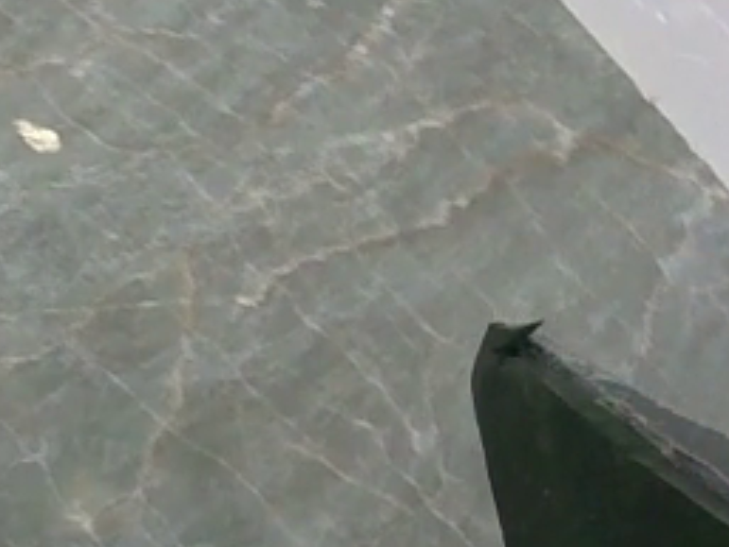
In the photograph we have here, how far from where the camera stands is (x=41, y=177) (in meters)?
0.251

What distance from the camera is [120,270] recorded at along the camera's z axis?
0.806 feet

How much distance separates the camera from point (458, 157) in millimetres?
292

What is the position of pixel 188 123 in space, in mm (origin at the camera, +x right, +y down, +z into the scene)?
(-40, -34, 271)

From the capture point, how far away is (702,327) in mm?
289

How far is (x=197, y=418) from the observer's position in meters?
0.234

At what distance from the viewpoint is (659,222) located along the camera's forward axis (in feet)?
0.990

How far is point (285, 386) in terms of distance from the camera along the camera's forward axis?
0.244m

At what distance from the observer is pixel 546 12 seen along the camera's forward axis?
1.079 ft

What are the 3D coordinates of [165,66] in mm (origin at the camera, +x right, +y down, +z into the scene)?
(-46, -48, 277)

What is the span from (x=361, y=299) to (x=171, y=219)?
43mm

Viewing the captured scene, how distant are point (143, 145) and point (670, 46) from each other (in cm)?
15.1

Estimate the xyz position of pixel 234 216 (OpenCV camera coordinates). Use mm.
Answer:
(-29, -12, 262)

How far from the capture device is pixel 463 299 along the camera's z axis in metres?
0.271
